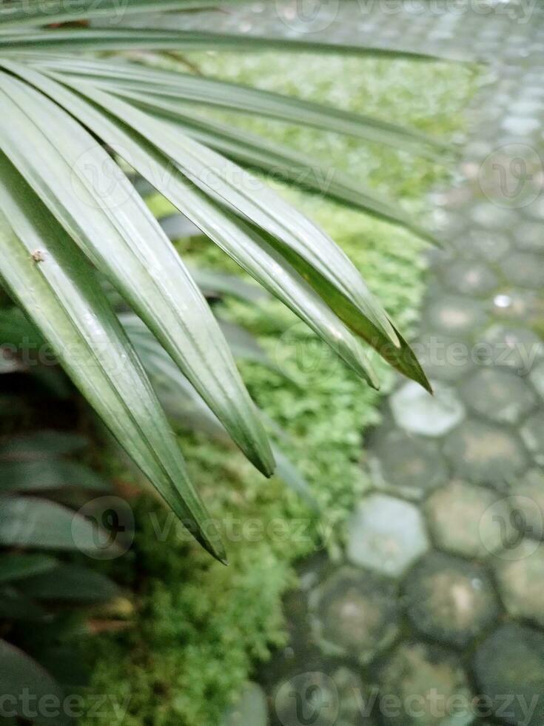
Determine the physical width of the gray stone at (450,599).
A) 0.2 metres
B) 0.3 metres
C) 0.1 metres
-> A
How far away does the hexagonal paving stone at (354,613) sit from the point where this was shot?
A) 2.2 metres
B) 1.3 metres
C) 6.3 metres
D) 3.7 metres
-> B
Does the hexagonal paving stone at (354,613) measure wider than 0.35 metres across?
A) Yes
B) No
-> B
